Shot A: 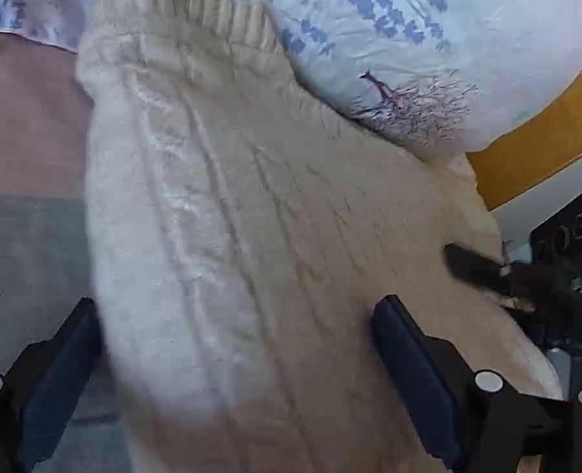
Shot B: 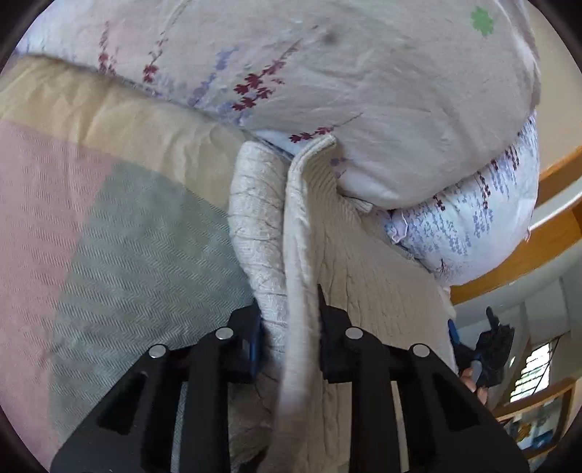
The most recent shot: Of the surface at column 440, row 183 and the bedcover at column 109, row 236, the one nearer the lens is the bedcover at column 109, row 236.
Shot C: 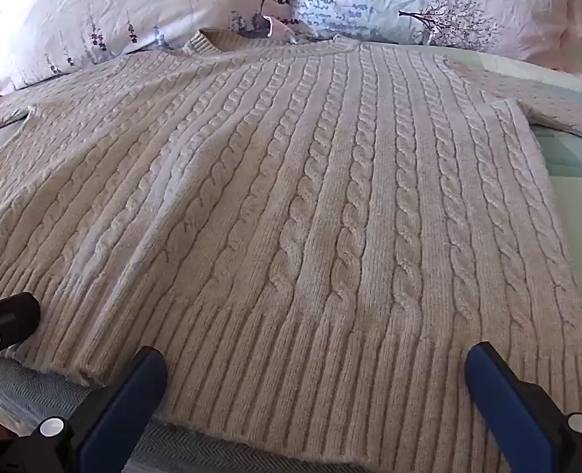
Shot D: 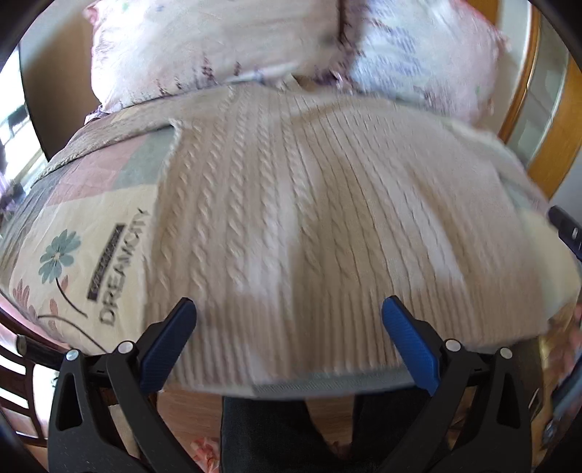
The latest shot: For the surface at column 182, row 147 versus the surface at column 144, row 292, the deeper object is the surface at column 182, row 147.
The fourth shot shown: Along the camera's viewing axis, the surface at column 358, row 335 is 10.5 cm out.
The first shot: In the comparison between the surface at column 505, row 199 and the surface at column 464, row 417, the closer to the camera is the surface at column 464, row 417.
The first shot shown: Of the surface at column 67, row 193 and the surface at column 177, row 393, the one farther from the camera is the surface at column 67, row 193.
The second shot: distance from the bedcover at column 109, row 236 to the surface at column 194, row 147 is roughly 7.2 cm
